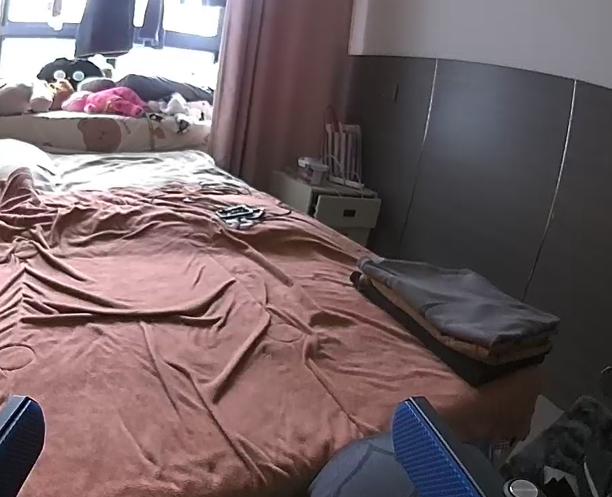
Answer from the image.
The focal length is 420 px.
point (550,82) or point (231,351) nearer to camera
point (231,351)
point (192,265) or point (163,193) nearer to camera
point (192,265)
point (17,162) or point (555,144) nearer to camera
point (17,162)
